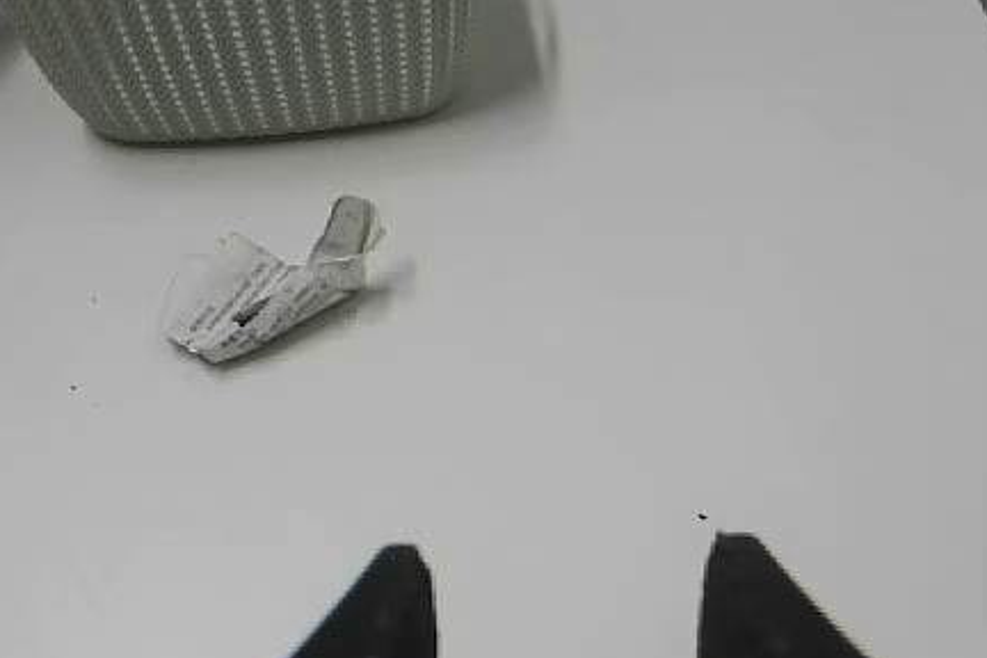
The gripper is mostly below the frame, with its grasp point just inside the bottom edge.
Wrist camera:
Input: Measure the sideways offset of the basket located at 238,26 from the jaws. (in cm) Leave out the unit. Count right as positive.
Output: -12.7
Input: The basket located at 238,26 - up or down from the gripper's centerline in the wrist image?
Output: up
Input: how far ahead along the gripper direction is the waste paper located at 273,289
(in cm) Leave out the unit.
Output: 31.3
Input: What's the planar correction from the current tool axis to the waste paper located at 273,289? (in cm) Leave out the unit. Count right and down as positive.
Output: -11.0, 6.8
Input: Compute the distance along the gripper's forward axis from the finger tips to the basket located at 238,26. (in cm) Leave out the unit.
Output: 37.7
